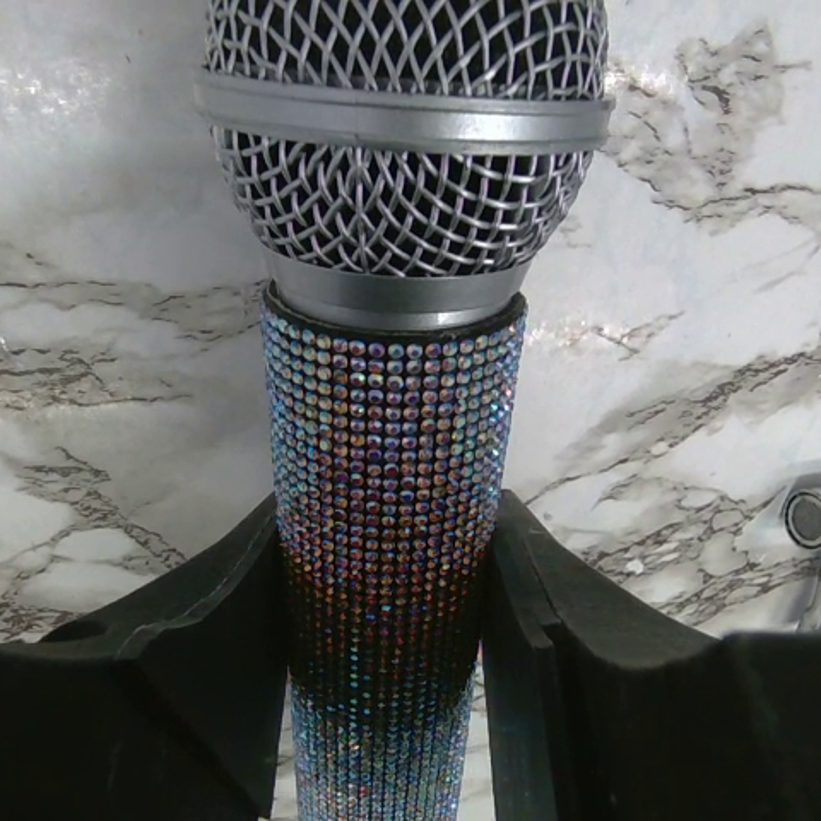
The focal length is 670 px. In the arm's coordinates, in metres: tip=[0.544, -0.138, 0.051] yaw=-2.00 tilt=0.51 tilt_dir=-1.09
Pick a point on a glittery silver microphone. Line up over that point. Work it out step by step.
Glittery silver microphone: at (409, 141)
Where the gripper would land: (398, 503)
Offset right in the picture ≈ -0.010 m
Offset up in the picture ≈ 0.079 m
Picture right, in the arm's axes = (cos(yaw), sin(yaw)) = (cos(-2.00), sin(-2.00)) = (-0.416, -0.909)
Picture up, in the arm's axes = (-sin(yaw), cos(yaw)) = (0.909, -0.416)
Move = offset right × picture right + offset up × picture up = -0.010 × (-0.416, -0.909) + 0.079 × (0.909, -0.416) = (0.076, -0.024) m
New position = tip + move = (0.544, -0.138) + (0.076, -0.024) = (0.620, -0.162) m
Length of the move = √(0.076² + (-0.024)²) = 0.080 m
Already lined up (within 0.02 m)? 0.080 ≥ 0.02, so no
